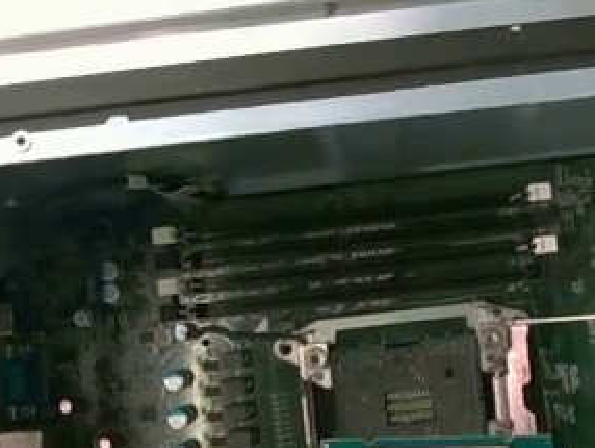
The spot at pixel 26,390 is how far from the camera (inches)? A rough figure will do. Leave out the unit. 13
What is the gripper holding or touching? No gripper is visible.
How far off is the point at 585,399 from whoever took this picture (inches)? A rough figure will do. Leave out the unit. 13
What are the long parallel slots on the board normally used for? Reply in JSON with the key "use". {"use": "holding memory (RAM) modules"}
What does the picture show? The inside of a metal computer case, with a green motherboard that has a row of long memory slots and a square processor socket in a metal frame.
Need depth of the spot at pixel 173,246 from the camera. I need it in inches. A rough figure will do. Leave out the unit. 13
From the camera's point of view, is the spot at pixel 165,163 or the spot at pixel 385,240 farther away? spot at pixel 385,240
